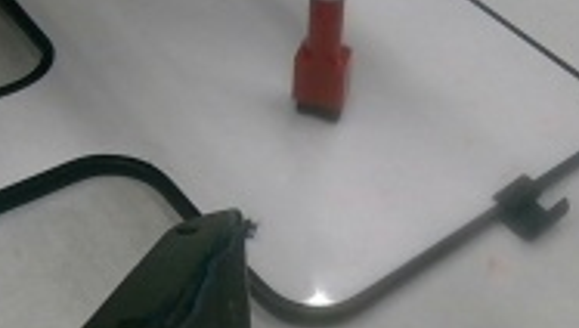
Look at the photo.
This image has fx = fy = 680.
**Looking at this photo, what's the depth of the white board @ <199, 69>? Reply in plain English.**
Relative to the camera, the white board @ <199, 69> sits at a depth of 23.6 cm.

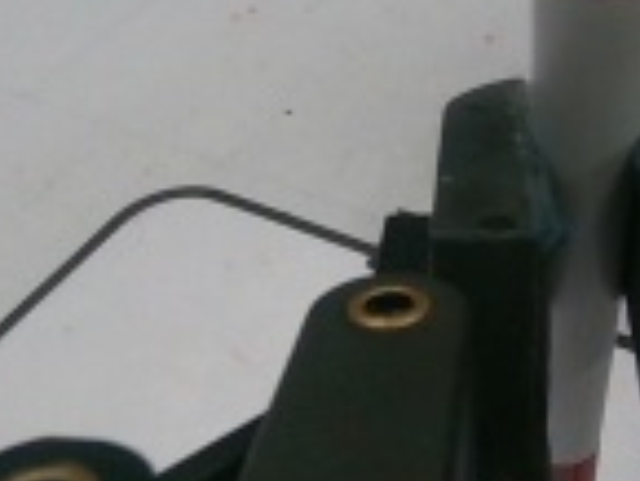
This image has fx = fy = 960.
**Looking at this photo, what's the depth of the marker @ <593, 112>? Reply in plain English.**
Relative to the camera, the marker @ <593, 112> sits at a depth of 9.2 cm.

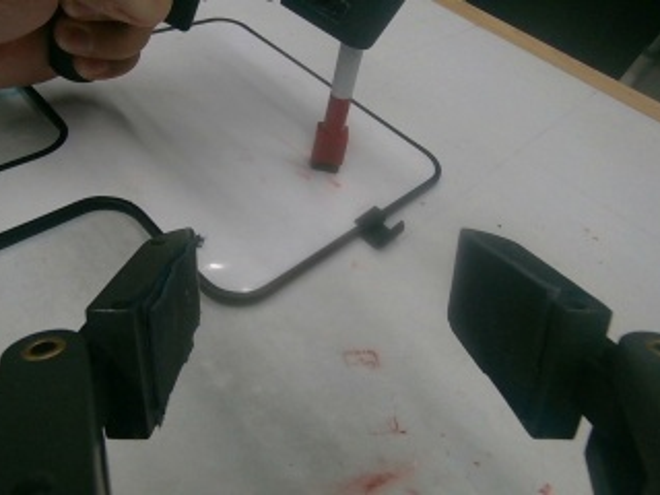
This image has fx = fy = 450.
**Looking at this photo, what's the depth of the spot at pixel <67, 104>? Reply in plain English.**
Relative to the camera, the spot at pixel <67, 104> sits at a depth of 22.4 cm.

